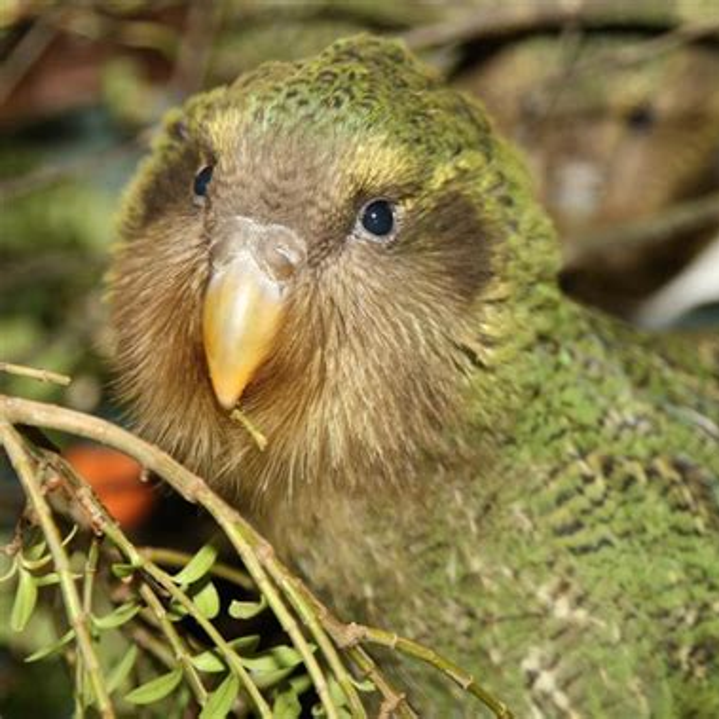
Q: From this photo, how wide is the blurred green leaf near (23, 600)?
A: It measures about 5 mm.
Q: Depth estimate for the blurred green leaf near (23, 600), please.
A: That's 441 mm.
